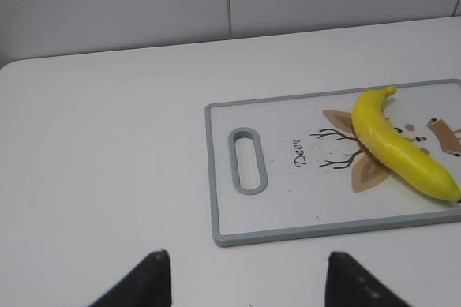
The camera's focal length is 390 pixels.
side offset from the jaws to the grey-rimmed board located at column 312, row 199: Right by 7.5 centimetres.
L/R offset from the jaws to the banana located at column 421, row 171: Right by 18.3 centimetres.
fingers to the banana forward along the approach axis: 28.0 centimetres.
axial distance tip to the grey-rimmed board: 28.7 centimetres.
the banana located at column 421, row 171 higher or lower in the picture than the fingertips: Higher.
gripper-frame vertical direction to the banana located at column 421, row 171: Down.
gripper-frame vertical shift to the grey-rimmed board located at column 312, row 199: Down by 9.8 centimetres.
